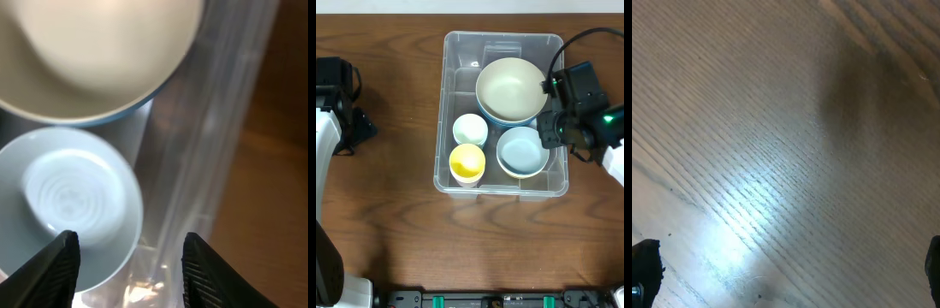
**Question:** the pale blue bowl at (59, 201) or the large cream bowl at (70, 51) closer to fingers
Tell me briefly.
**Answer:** Looks like the pale blue bowl.

